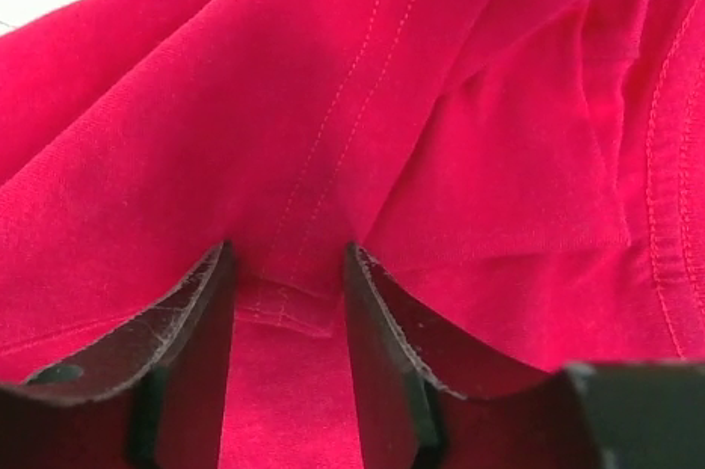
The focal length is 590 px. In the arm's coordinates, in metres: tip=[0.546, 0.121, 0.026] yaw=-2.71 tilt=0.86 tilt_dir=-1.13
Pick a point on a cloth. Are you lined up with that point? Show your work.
Cloth: at (477, 64)
Going straight down, the gripper lands at: (288, 260)
Offset right in the image ≈ 0.046 m
Offset up in the image ≈ 0.048 m
Image right, in the arm's axes = (cos(yaw), sin(yaw)) = (cos(-2.71), sin(-2.71)) = (-0.908, -0.418)
Image up, in the arm's axes = (-sin(yaw), cos(yaw)) = (0.418, -0.908)
Move = offset right · image right + offset up · image up = 0.046 · (-0.908, -0.418) + 0.048 · (0.418, -0.908) = (-0.022, -0.063) m
Target = tip + move = (0.546, 0.121) + (-0.022, -0.063) = (0.524, 0.058) m
Distance to move = √((-0.022)² + (-0.063)²) = 0.067 m
Lined up (within 0.02 m)? 0.067 ≥ 0.02, so no
